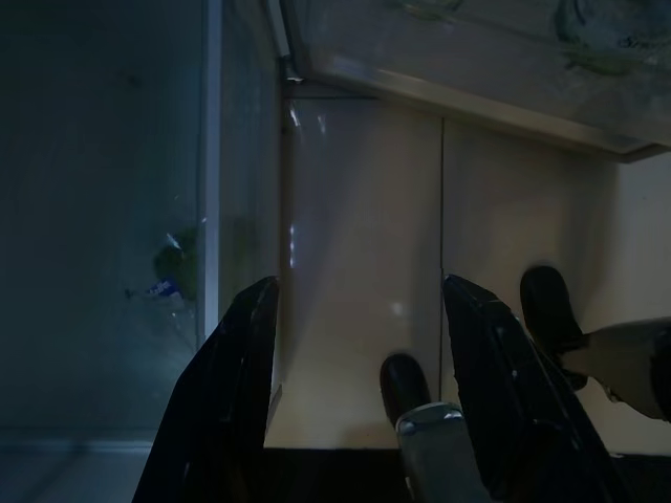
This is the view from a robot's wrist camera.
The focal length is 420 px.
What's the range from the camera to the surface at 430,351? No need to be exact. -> ~66 cm
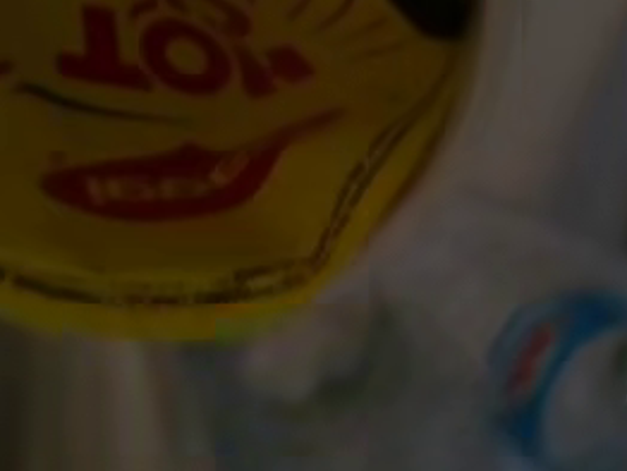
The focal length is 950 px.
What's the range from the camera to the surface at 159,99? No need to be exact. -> ~11 cm
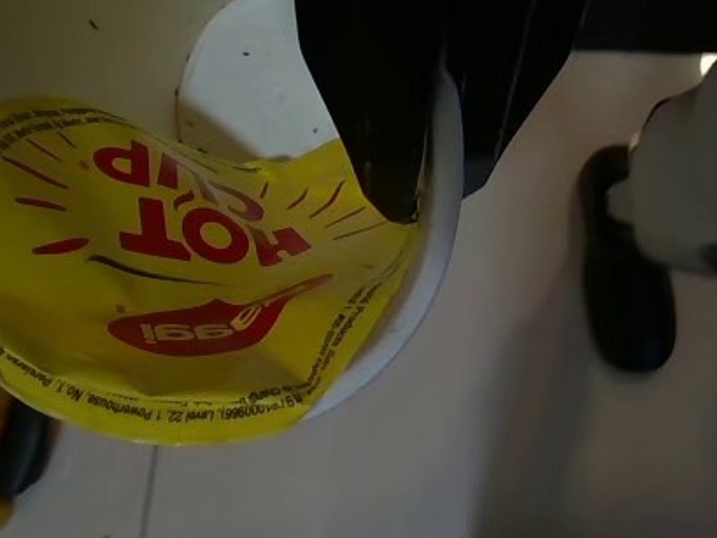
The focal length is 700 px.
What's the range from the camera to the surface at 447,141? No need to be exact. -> ~8 cm
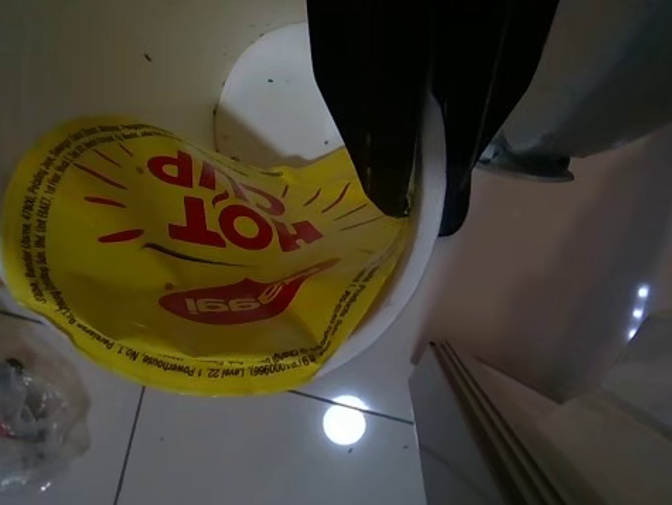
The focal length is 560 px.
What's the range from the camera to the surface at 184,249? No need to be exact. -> ~12 cm
